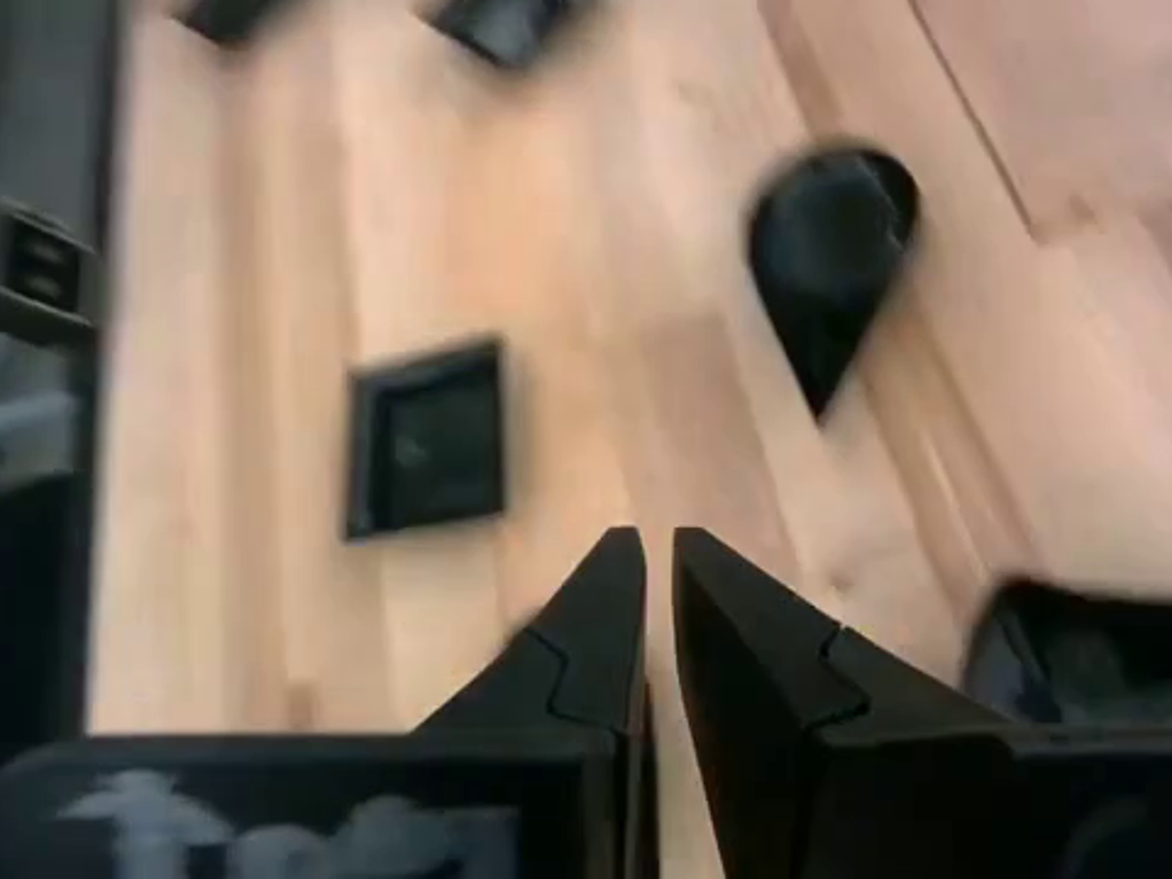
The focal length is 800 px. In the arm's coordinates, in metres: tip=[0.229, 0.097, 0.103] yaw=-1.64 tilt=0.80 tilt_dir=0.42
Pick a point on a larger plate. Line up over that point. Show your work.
Larger plate: pixel (1163, 648)
Going straight down, the gripper lands at: (832, 636)
Error right in the image ≈ 0.074 m
Error up in the image ≈ -0.006 m
Image right, in the arm's axes = (cos(yaw), sin(yaw)) = (cos(-1.64), sin(-1.64)) = (-0.069, -0.998)
Image up, in the arm's axes = (-sin(yaw), cos(yaw)) = (0.998, -0.069)
Move = error right × image right + error up × image up = 0.074 × (-0.069, -0.998) + (-0.006) × (0.998, -0.069) = (-0.011, -0.073) m
Target = tip + move = (0.229, 0.097) + (-0.011, -0.073) = (0.218, 0.024) m
Distance to move = √((-0.011)² + (-0.073)²) = 0.074 m
Already lined up (within 0.02 m)? 0.074 ≥ 0.02, so no
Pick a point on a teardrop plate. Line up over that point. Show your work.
Teardrop plate: pixel (826, 245)
Going straight down, the gripper lands at: (832, 636)
Error right in the image ≈ 0.010 m
Error up in the image ≈ 0.114 m
Image right, in the arm's axes = (cos(yaw), sin(yaw)) = (cos(-1.64), sin(-1.64)) = (-0.069, -0.998)
Image up, in the arm's axes = (-sin(yaw), cos(yaw)) = (0.998, -0.069)
Move = error right × image right + error up × image up = 0.010 × (-0.069, -0.998) + 0.114 × (0.998, -0.069) = (0.113, -0.018) m
Target = tip + move = (0.229, 0.097) + (0.113, -0.018) = (0.342, 0.079) m
Distance to move = √(0.113² + (-0.018)²) = 0.114 m
Already lined up (within 0.02 m)? 0.114 ≥ 0.02, so no
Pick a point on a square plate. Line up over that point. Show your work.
Square plate: pixel (426, 438)
Going straight down, the gripper lands at: (832, 636)
Error right in the image ≈ -0.131 m
Error up in the image ≈ 0.072 m
Image right, in the arm's axes = (cos(yaw), sin(yaw)) = (cos(-1.64), sin(-1.64)) = (-0.069, -0.998)
Image up, in the arm's axes = (-sin(yaw), cos(yaw)) = (0.998, -0.069)
Move = error right × image right + error up × image up = -0.131 × (-0.069, -0.998) + 0.072 × (0.998, -0.069) = (0.081, 0.126) m
Target = tip + move = (0.229, 0.097) + (0.081, 0.126) = (0.310, 0.223) m
Distance to move = √(0.081² + 0.126²) = 0.150 m
Already lined up (within 0.02 m)? 0.150 ≥ 0.02, so no
